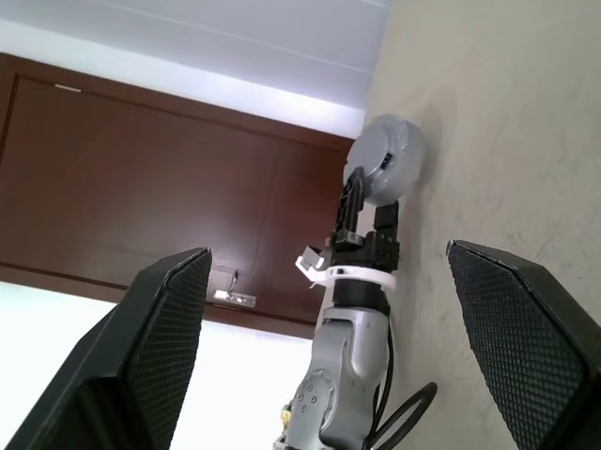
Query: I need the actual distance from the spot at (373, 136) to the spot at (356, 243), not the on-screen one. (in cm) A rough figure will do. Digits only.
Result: 12
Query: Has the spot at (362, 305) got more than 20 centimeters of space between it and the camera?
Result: Yes.
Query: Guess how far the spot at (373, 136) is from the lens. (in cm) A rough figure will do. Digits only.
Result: 38
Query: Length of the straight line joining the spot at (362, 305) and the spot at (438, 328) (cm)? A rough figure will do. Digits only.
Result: 6
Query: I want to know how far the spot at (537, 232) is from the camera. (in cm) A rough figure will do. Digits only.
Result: 21
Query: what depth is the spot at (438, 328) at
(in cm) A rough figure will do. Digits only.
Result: 29
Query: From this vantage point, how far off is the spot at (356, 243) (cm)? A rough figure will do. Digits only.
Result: 35
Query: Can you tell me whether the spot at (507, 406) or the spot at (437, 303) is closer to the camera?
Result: spot at (507, 406)
